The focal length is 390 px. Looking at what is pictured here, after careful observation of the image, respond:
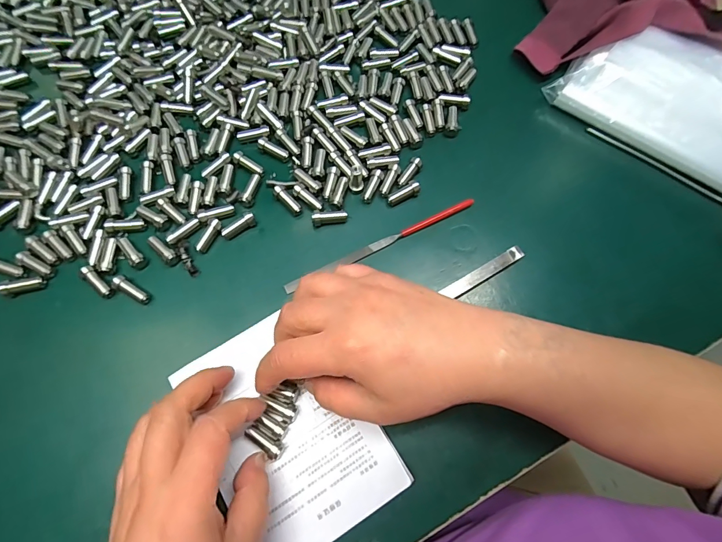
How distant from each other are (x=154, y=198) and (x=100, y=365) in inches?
4.99

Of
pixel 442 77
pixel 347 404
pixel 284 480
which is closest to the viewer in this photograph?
pixel 347 404

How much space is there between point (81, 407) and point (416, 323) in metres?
0.228

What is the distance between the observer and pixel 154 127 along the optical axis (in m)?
0.325

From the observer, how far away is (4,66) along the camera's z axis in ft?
1.127

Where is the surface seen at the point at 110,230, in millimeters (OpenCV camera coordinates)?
(-187, -30, 291)

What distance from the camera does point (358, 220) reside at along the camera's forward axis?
309 millimetres

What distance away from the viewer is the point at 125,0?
372 mm

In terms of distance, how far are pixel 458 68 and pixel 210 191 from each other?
244mm

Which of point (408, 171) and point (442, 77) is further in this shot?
point (442, 77)

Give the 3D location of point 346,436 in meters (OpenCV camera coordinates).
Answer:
(-0.009, 0.106, 0.250)

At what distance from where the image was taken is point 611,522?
21.1cm

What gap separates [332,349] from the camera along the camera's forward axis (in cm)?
19.9

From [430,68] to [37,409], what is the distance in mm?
399

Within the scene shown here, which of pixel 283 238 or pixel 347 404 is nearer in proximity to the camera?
pixel 347 404

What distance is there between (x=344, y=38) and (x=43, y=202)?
28.7cm

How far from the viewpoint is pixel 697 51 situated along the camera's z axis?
32.6cm

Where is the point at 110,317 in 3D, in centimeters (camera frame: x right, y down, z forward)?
(-17.7, 3.3, 27.6)

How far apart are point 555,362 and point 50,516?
31.1 cm

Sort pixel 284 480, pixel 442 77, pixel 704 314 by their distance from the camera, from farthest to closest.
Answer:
pixel 704 314, pixel 442 77, pixel 284 480

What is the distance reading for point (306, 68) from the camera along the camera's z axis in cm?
35.0

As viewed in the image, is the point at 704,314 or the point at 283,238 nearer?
the point at 283,238

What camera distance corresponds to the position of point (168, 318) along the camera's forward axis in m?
0.278
